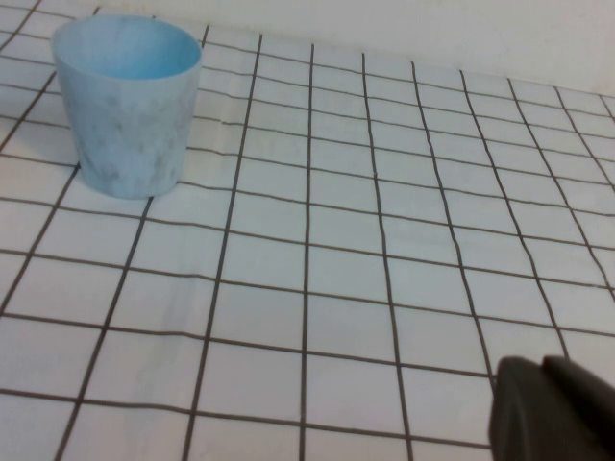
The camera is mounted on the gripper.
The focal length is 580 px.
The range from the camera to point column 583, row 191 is 46 cm.
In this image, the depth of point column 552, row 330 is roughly 34 cm.
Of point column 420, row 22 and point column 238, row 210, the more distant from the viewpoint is point column 420, row 22.
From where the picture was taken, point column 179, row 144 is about 34 cm away.
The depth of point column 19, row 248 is 31 cm.
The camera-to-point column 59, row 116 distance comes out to 40 cm.
